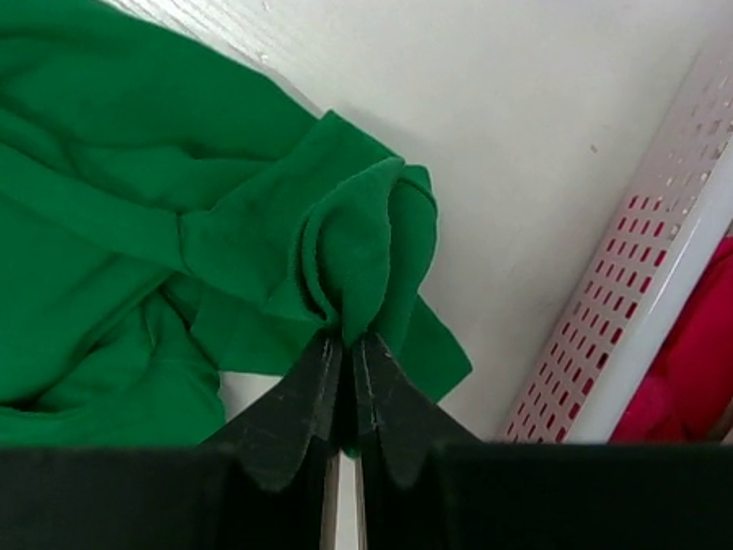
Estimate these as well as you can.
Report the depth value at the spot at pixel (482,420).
31.9 cm
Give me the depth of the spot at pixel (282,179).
24.0 cm
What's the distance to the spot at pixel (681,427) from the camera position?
28.4 cm
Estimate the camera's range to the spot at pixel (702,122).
23.7 cm
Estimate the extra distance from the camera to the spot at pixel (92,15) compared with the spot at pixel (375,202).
9.1 cm
